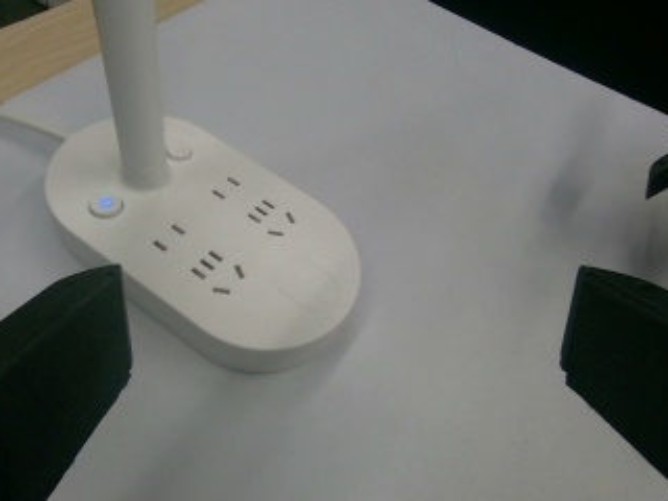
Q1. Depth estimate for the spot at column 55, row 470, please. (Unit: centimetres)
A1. around 6.4cm

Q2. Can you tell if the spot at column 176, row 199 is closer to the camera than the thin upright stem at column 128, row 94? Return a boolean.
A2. false

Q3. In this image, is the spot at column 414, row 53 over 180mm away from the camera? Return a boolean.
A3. true

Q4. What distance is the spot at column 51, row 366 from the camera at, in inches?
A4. around 2.5in

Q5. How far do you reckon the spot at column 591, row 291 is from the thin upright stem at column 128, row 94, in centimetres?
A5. around 18.0cm

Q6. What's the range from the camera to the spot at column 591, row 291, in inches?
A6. around 3.3in

